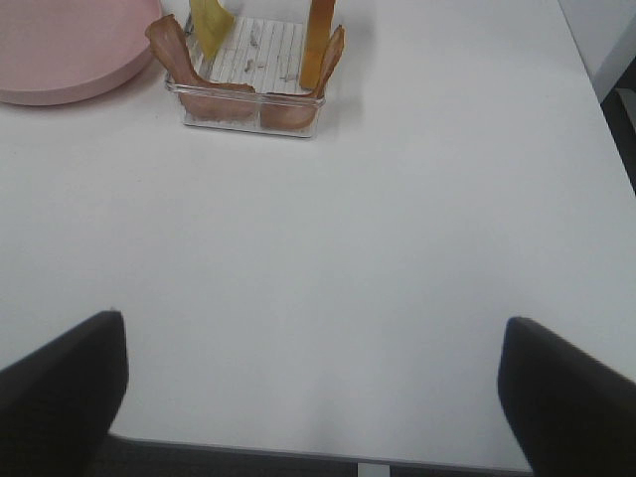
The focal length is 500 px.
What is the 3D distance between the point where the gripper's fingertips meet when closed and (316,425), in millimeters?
209

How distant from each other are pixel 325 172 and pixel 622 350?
10.09 inches

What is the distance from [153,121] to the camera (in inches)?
17.32

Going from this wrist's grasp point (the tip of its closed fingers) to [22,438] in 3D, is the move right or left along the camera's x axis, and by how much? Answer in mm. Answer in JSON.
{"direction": "left", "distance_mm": 46}

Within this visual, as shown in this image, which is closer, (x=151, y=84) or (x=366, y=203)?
(x=366, y=203)

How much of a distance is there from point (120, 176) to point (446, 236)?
0.266 m

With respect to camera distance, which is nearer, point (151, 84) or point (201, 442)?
point (201, 442)

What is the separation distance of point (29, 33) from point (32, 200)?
19.4 centimetres

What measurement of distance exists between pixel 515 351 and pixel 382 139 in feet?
1.156

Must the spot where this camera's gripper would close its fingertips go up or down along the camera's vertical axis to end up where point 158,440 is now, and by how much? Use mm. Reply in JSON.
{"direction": "down", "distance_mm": 99}

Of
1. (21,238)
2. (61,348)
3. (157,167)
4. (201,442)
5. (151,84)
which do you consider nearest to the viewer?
(61,348)

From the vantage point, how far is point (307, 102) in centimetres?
40.9

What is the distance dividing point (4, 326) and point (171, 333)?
107 millimetres

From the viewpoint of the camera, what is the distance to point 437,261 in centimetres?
38.2

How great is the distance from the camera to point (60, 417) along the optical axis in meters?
0.090

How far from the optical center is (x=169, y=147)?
425mm

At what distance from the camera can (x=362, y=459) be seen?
29.9 cm

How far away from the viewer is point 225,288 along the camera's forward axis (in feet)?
1.162

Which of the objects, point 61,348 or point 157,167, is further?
point 157,167

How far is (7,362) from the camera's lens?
31.3cm

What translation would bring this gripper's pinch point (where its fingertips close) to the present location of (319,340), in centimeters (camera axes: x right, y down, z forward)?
(0.1, 5.1, 21.7)

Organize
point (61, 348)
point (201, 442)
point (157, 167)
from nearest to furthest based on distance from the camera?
point (61, 348) < point (201, 442) < point (157, 167)

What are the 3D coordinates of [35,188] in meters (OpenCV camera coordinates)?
(-0.220, -0.025, 0.390)

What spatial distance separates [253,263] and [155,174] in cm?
11.7

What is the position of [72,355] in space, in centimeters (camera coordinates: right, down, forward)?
(-4.6, 2.5, 9.3)

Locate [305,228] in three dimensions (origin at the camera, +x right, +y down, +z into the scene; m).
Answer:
(-0.010, 0.006, 0.389)

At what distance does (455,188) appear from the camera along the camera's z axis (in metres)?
0.426
